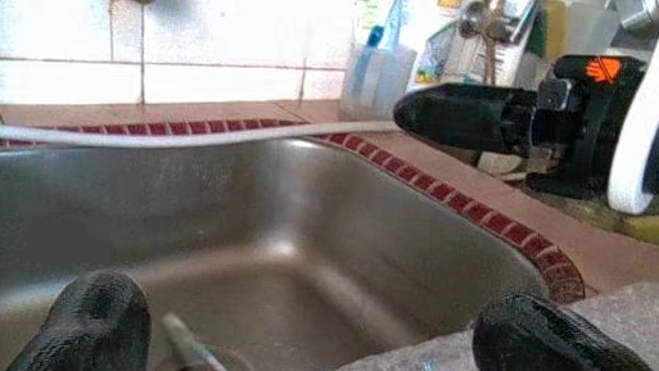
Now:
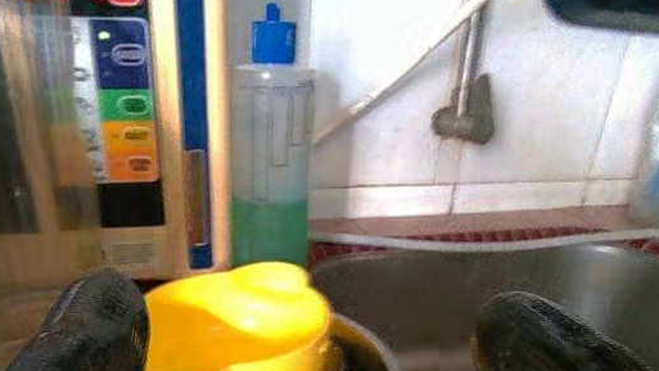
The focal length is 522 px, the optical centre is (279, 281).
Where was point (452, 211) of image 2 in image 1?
[144, 99]
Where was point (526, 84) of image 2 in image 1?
out of view
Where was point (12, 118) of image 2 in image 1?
out of view
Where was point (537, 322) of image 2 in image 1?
on the gripper
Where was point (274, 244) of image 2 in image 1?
out of view
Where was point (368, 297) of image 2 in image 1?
[13, 208]
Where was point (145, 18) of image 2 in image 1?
out of view
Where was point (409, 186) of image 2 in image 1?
[77, 63]
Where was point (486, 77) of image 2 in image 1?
out of view
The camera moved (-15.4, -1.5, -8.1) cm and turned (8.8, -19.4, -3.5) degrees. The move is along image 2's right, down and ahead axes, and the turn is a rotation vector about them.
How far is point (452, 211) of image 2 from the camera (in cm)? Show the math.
Match in image 1: (144, 99)
Lens distortion: small
Corrected for the turn = (144, 99) rotated by (-8.8, 19.4, 3.5) degrees = (334, 187)
Shift in x = 334 - 452 = -118 px
Pixels from centre = 334 - 279 = 55 px
Depth = (focal length * move right - pixels from centre * move ahead) / shift = (522 * (-15.4) - 55 * (-8.1)) / (-118) = (-8038.8 - (-445.5)) / (-118) = -7593.3 / (-118) = 64.4 cm
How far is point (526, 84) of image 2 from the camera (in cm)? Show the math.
Match in image 1: out of view, so can't triangulate
Estimated depth ~ 58.9 cm
